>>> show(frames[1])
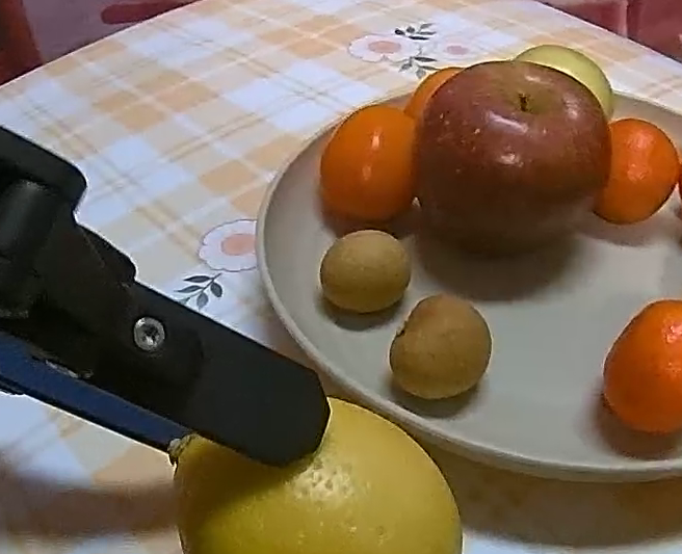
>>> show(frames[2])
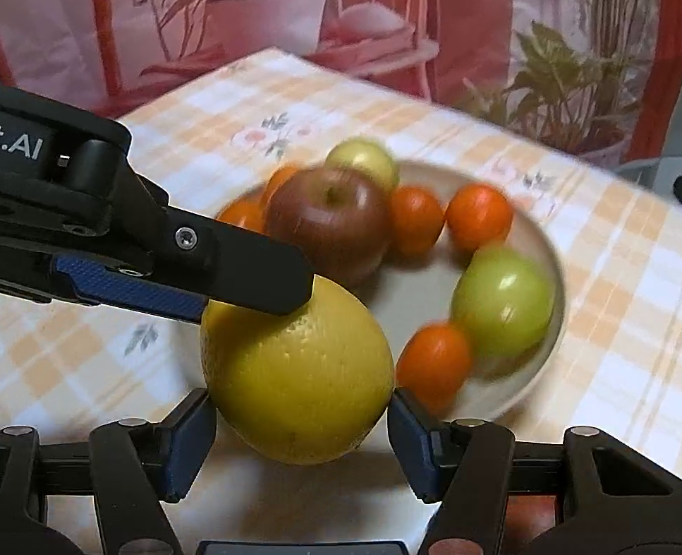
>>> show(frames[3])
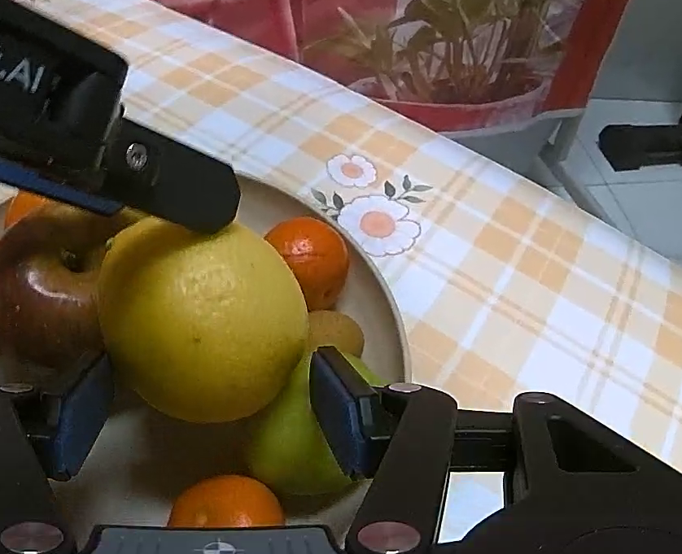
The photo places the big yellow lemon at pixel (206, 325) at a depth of 12 cm.
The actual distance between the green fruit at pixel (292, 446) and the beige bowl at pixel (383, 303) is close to 8 cm.
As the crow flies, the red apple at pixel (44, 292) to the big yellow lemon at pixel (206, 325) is 8 cm.
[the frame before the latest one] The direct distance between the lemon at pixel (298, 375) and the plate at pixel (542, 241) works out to 19 cm.
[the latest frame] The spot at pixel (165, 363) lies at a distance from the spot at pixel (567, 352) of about 19 cm.
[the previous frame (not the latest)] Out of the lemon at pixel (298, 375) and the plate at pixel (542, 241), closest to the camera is the lemon.
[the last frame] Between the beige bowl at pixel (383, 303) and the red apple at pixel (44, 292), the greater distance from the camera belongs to the beige bowl.
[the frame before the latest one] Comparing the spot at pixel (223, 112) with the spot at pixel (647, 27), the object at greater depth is the spot at pixel (647, 27).
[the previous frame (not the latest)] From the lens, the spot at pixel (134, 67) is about 56 cm away.
